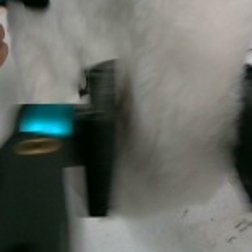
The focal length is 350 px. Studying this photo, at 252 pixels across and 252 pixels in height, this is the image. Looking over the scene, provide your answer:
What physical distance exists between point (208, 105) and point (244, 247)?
0.099 metres

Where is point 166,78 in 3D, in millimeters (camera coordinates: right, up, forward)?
(11, 13, 96)

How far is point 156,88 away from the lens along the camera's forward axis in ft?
0.318

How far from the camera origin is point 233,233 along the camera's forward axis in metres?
0.174

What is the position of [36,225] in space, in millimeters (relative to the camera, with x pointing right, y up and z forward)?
(-13, -14, 53)

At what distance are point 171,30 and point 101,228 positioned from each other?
135 millimetres

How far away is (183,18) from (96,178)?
4.8cm

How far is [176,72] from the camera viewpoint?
0.314 feet

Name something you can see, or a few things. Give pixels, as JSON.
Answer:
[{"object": "fur", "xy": [155, 36]}]

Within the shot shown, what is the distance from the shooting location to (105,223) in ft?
0.656

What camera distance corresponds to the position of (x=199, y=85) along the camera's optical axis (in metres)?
0.097

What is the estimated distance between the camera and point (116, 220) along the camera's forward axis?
20.0cm

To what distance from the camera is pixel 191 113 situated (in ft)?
0.321

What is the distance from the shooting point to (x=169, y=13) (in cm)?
9.3

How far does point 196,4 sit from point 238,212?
0.403 ft
